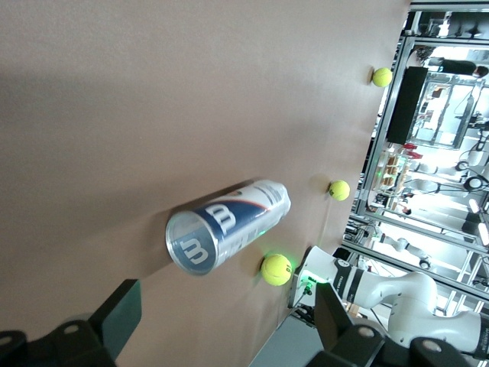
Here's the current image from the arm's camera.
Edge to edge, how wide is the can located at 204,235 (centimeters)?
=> About 6.9 centimeters.
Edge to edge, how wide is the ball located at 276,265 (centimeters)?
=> About 6.6 centimeters.
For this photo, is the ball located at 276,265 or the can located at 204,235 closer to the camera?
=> The can is closer.
